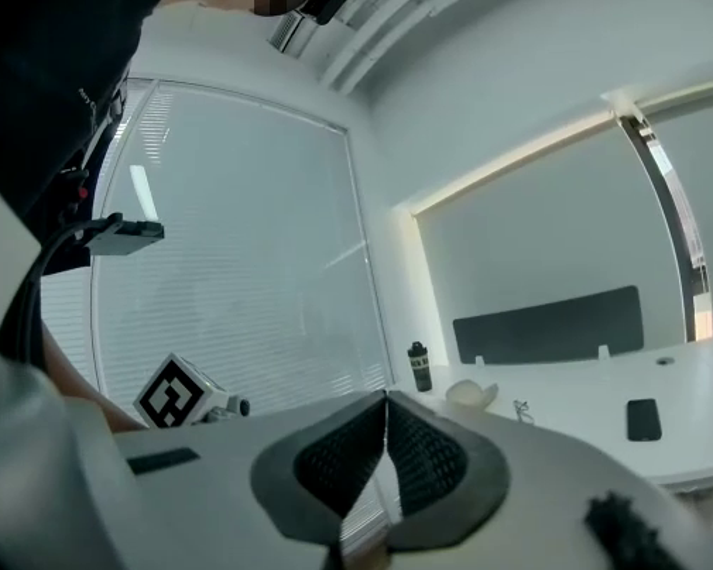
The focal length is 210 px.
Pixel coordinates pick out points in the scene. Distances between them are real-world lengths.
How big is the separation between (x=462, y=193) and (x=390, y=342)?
0.927 metres

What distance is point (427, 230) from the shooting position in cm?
127.9

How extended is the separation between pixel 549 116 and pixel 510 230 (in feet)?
1.887

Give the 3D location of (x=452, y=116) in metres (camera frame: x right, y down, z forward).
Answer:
(0.505, -0.954, 0.923)

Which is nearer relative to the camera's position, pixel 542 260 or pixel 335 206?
pixel 542 260

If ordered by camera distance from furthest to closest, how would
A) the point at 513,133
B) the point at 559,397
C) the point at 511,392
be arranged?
the point at 513,133 > the point at 511,392 > the point at 559,397

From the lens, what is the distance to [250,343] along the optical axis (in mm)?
749

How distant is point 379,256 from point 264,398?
0.866 meters

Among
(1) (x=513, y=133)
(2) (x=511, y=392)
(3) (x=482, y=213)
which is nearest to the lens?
(2) (x=511, y=392)

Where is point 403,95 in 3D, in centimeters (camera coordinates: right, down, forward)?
(28.8, -137.3, 120.2)

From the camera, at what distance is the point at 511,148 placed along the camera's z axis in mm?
761

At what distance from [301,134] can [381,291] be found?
1.011m

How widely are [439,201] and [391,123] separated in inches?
27.79

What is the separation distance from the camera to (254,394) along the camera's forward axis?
70.7cm

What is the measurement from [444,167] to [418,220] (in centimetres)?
39.7

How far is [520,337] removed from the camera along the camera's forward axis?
0.707 metres

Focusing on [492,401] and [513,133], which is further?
[513,133]

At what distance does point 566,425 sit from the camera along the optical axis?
0.295 m

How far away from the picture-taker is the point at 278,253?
88.6cm

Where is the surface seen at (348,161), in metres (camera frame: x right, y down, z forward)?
(-0.070, -0.773, 1.231)

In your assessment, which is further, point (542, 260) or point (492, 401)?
point (542, 260)

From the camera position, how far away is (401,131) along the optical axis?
1.224 meters

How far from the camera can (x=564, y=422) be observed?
0.309 m
